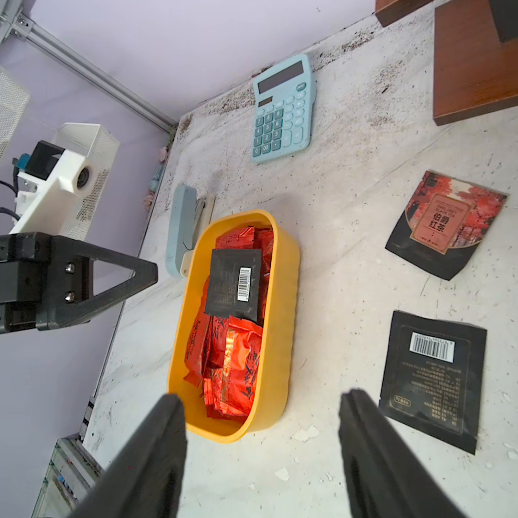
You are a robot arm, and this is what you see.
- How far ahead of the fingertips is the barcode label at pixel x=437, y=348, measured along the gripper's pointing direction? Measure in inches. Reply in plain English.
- The along-axis distance from the fingertips to the barcode label at pixel x=437, y=348 works out to 6.1 in.
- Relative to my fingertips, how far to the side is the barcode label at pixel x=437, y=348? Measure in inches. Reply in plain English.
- The lateral move that lines the hand up with the barcode label at pixel x=437, y=348 is 6.1 in right.
